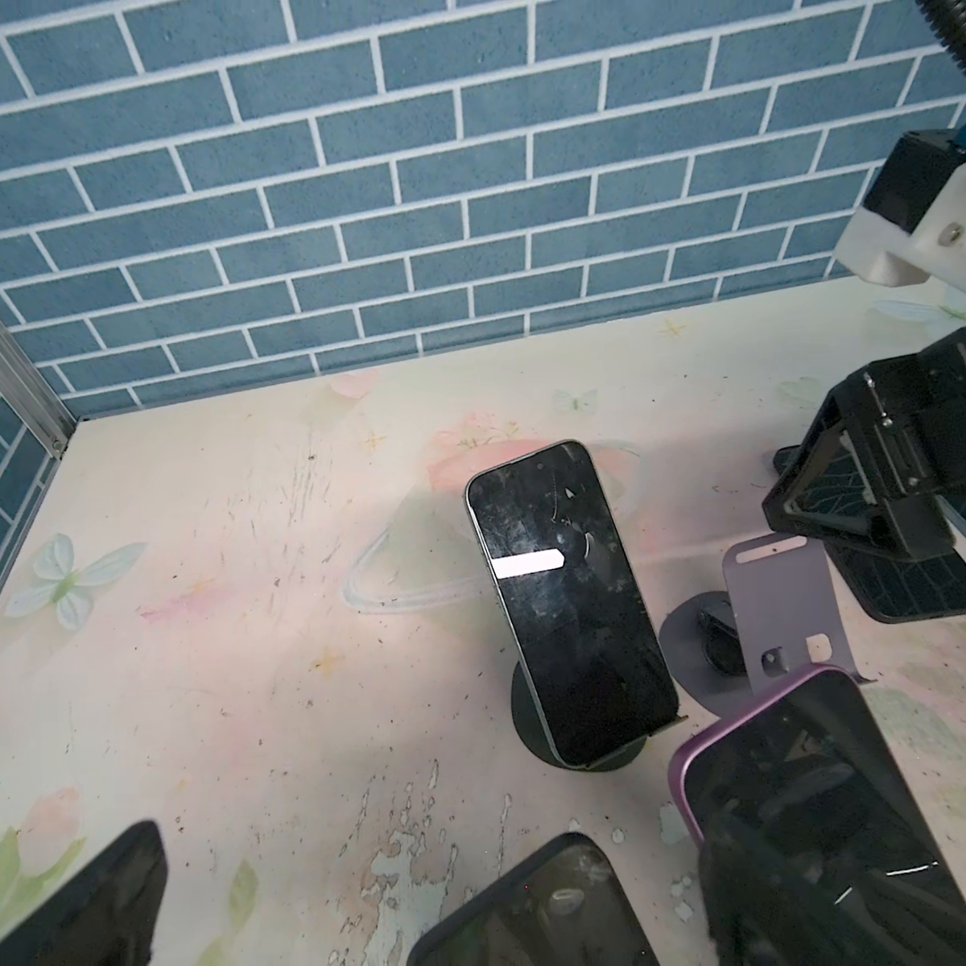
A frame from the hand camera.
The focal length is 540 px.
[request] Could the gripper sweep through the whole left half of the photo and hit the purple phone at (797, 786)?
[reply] No
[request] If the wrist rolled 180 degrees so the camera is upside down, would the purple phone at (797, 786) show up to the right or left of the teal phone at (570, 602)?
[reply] Left
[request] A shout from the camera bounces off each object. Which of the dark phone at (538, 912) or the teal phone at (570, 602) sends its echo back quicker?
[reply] The dark phone
